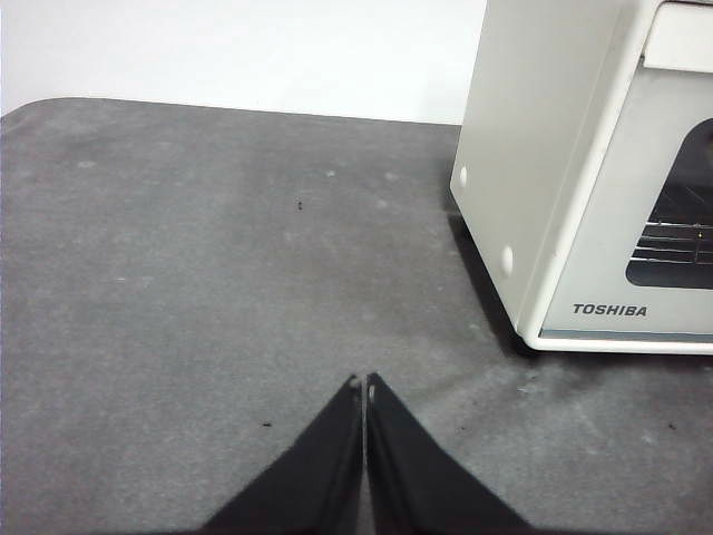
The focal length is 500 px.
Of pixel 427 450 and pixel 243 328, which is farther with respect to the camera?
pixel 243 328

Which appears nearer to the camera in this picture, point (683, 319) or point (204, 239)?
point (683, 319)

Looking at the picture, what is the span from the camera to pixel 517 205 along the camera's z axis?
0.289 metres

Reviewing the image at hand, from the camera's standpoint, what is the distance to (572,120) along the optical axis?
23.1 cm

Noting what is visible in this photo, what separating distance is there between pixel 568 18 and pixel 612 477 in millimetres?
219

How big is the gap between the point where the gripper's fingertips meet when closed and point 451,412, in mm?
160

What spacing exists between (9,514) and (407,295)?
0.243 metres

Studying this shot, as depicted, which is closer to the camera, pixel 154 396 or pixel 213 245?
pixel 154 396

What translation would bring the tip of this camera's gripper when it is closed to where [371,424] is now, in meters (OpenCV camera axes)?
(0.000, 0.000, -0.027)

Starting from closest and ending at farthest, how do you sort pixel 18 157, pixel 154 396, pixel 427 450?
1. pixel 427 450
2. pixel 154 396
3. pixel 18 157

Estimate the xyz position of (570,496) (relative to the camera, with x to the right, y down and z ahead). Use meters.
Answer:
(0.095, 0.105, 0.234)

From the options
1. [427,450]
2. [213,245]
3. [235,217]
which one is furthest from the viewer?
[235,217]

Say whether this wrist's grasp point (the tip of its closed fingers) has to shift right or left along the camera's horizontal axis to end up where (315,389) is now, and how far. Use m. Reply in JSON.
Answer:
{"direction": "left", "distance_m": 0.028}

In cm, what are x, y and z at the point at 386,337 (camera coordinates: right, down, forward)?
(1.3, 4.3, 31.5)

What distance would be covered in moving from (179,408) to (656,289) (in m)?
0.252

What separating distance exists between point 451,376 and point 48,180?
393mm

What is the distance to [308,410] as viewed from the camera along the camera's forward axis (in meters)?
0.262

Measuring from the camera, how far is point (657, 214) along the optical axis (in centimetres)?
24.5

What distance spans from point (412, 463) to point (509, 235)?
238 mm

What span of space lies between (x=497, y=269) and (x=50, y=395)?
256 millimetres

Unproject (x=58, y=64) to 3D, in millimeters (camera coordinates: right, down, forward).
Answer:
(-376, -250, 622)

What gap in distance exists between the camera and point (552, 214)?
9.73 inches

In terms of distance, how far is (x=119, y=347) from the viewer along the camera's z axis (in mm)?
288

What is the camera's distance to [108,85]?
0.638 m

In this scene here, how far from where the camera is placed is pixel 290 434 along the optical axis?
0.249 m

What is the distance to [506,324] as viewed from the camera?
13.25 inches

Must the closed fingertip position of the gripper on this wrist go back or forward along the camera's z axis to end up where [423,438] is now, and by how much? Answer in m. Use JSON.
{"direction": "back", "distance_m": 0.035}
